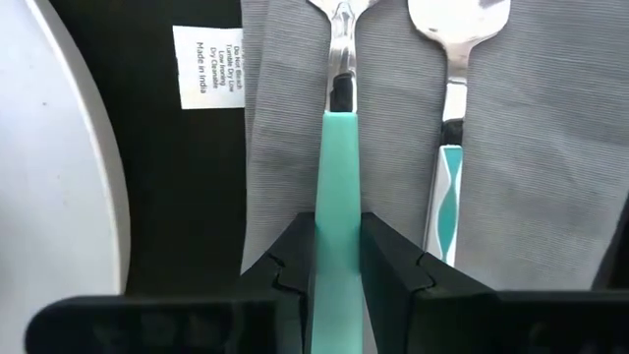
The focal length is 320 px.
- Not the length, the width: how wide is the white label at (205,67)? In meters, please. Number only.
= 0.022
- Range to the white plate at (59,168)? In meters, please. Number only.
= 0.111
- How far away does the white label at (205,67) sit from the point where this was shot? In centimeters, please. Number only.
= 10.4
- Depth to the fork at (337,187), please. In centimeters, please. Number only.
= 9.6
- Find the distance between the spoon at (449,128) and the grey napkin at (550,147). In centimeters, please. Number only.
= 3.8
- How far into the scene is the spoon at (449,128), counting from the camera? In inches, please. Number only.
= 4.0
